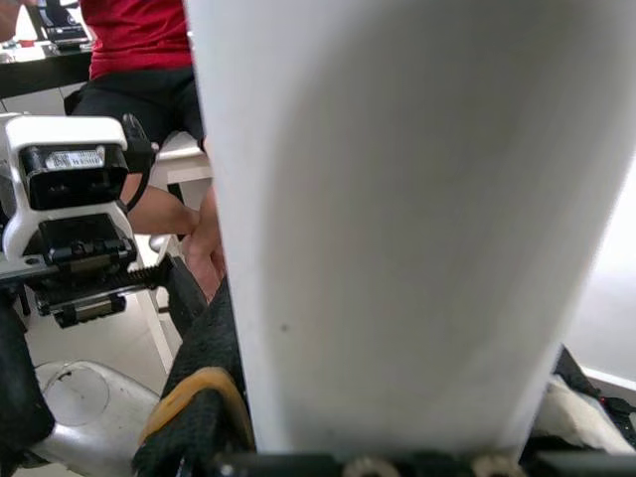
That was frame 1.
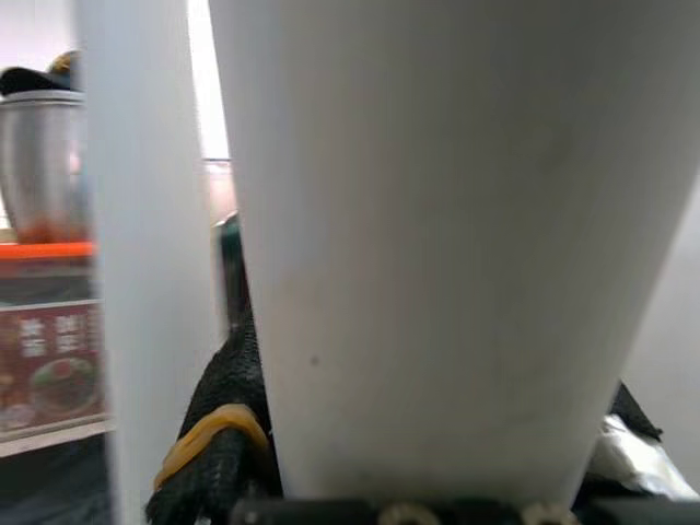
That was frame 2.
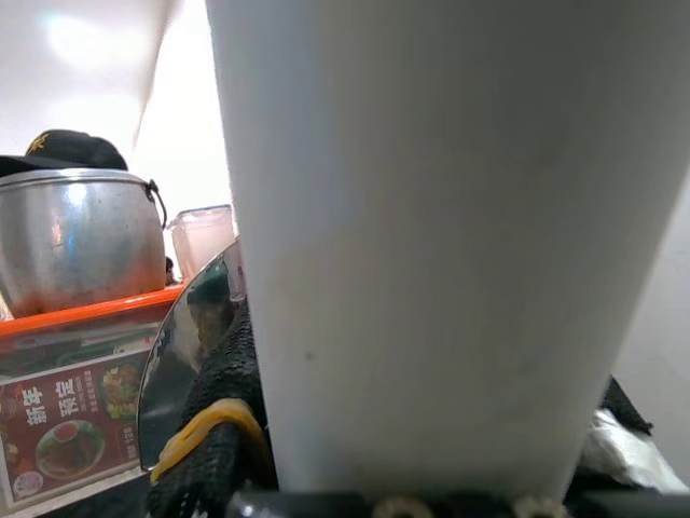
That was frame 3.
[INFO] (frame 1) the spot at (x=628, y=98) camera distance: 0.04m
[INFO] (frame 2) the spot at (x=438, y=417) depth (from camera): 0.06m
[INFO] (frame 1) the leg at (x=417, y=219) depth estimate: 0.05m
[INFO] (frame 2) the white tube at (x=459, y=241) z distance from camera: 0.05m
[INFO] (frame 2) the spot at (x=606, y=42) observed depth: 0.04m
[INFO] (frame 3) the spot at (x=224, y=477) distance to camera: 0.06m
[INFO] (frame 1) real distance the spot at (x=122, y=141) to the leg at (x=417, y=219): 0.19m
